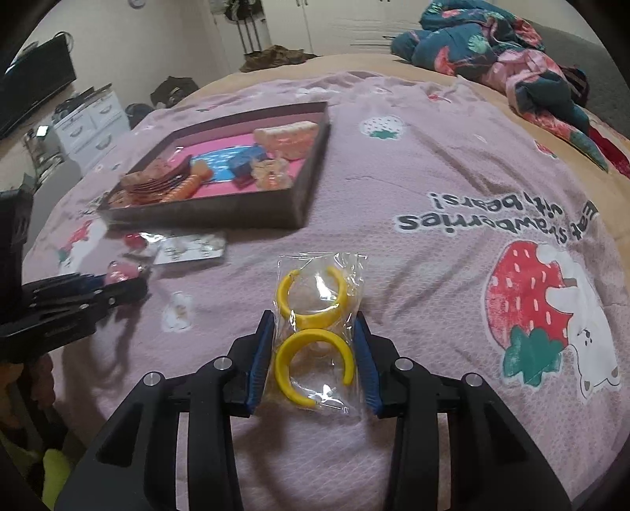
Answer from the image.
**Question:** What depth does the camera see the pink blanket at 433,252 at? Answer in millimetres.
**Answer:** 154

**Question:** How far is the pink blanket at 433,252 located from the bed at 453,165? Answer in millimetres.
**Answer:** 128

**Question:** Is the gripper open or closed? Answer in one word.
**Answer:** Open

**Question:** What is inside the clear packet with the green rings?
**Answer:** The rings in the clear packet are yellow, not green.

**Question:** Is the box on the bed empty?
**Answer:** No, the box has several items in it.

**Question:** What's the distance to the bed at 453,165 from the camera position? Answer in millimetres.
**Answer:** 212

